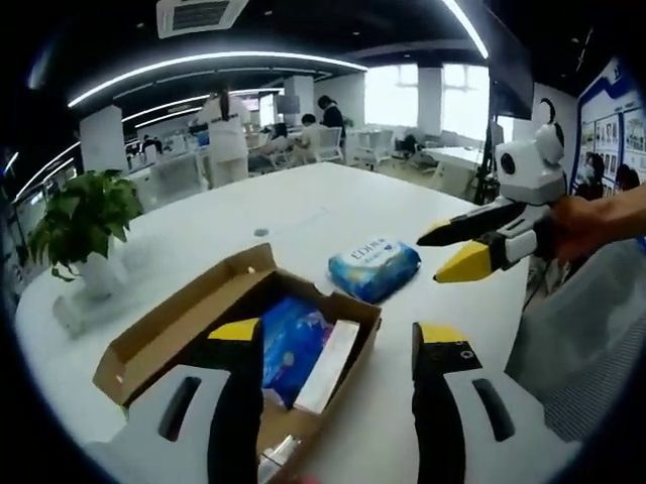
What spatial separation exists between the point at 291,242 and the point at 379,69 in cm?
619.3

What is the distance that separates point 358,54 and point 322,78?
188.1cm

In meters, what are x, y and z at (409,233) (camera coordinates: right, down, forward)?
(0.198, -0.002, 0.528)

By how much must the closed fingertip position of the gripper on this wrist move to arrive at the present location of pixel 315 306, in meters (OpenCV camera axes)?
(-0.019, 0.044, 0.146)

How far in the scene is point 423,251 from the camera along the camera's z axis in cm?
45.8

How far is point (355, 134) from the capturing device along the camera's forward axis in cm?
377.5

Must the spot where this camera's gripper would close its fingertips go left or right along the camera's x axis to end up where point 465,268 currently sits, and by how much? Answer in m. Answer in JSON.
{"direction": "right", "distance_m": 0.106}

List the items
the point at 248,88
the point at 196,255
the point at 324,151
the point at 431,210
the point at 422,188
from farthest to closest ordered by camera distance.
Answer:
the point at 248,88
the point at 324,151
the point at 422,188
the point at 431,210
the point at 196,255

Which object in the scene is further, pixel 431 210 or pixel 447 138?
pixel 447 138

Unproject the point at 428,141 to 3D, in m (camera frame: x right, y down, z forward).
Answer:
(2.235, -2.149, 4.298)

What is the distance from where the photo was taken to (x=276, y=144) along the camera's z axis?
3.010m

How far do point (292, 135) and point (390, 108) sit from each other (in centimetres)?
310.0

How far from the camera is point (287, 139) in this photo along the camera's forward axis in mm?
3098

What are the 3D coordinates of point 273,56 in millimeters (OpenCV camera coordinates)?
(-1435, -4298, 3723)

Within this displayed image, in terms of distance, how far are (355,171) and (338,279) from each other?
822mm

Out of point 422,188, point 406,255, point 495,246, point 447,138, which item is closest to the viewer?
point 495,246

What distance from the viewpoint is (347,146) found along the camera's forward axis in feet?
12.337

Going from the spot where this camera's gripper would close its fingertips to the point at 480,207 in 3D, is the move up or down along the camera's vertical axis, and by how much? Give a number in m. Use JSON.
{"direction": "up", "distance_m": 0.084}

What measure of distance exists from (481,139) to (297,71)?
521.6cm

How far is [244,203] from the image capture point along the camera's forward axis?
0.737 metres

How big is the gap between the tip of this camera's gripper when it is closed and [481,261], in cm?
12.3

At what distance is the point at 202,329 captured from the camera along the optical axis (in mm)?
194

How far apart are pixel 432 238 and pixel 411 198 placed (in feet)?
1.833

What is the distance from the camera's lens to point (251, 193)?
0.826m

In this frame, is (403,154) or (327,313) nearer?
(327,313)

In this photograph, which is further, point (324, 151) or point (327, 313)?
point (324, 151)

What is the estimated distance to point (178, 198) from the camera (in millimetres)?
1455
